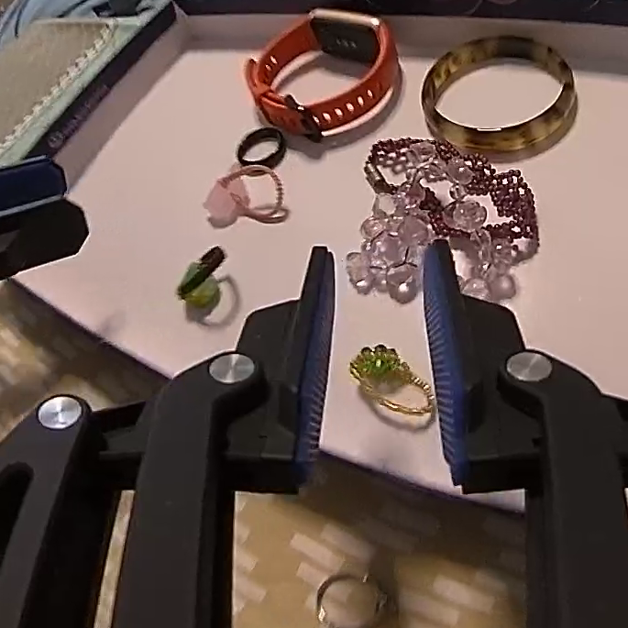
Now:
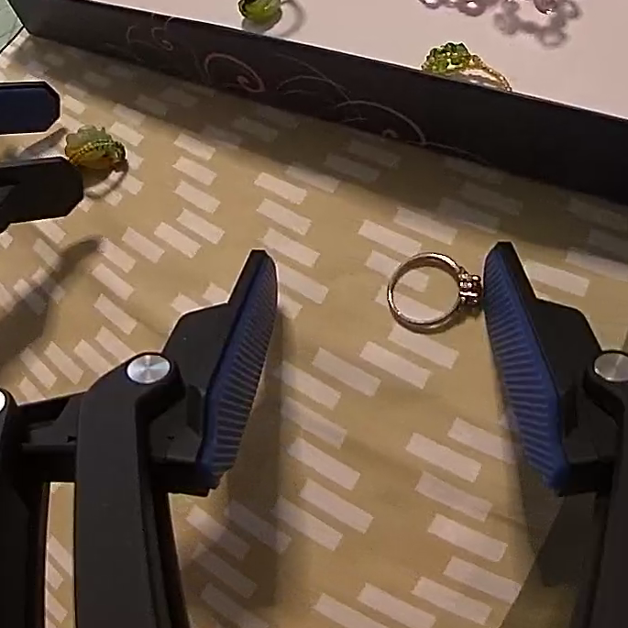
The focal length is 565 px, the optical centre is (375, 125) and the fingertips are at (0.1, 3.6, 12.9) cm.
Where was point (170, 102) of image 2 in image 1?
[128, 384]
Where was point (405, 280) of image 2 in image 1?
[330, 591]
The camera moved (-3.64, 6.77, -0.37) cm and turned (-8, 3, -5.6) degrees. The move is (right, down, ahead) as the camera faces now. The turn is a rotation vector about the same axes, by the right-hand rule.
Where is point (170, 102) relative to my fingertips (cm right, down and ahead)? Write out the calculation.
Match in image 1: (128, 384)
Lens distortion: too large to triangulate
Depth ≈ 18.2 cm
Right of the camera ≈ -6.9 cm
Down from the camera ≈ -0.8 cm
Offset = (right, down, depth) − fingertips = (-6.9, -0.8, 18.2) − (0.1, 3.6, 12.9) = (-7.0, -4.4, 5.3) cm
Between the fingers? no
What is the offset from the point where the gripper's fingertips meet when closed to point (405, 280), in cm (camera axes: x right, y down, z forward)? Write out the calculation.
Match in image 1: (330, 591)
Lens distortion: too large to triangulate
Depth ≈ 13.0 cm
Right of the camera = (x − centre x) × depth ÷ focal length = (405 − 375) × 13.0 ÷ 565 = 0.7 cm
Down from the camera = (y − centre y) × depth ÷ focal length = (280 − 125) × 13.0 ÷ 565 = 3.6 cm
Offset = (right, down, depth) − fingertips = (0.7, 3.6, 13.0) − (0.1, 3.6, 12.9) = (0.6, 0.0, 0.1) cm
Between the fingers? yes
